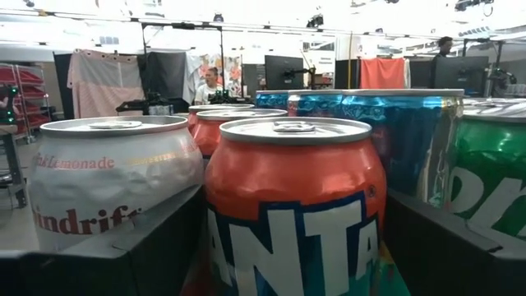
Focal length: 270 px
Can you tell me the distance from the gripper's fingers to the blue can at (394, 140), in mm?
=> approximately 48 millimetres
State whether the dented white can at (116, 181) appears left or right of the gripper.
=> left
